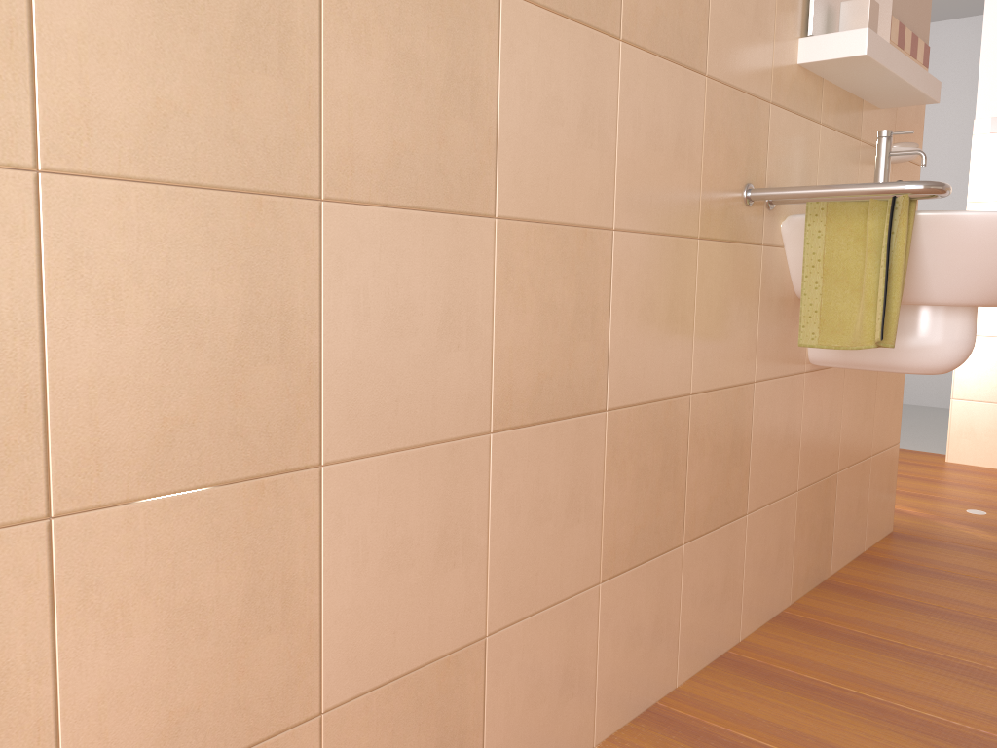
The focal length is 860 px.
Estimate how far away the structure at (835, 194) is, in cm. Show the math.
Edge pixels: (743, 197), (950, 193)
Actual size ~ 36.8 cm
Size in the image = sqrt((950 - 743)**2 + (197 - 193)**2) = 207 px
Distance = focal length * actual size / size in the image = 860 * 36.8 / 207 = 152.9 cm
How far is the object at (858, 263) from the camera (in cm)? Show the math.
Edge pixels: (858, 201), (858, 349)
Actual size ~ 27.3 cm
Size in the image = 349 - 201 = 148 px
Distance = focal length * actual size / size in the image = 860 * 27.3 / 148 = 158.6 cm
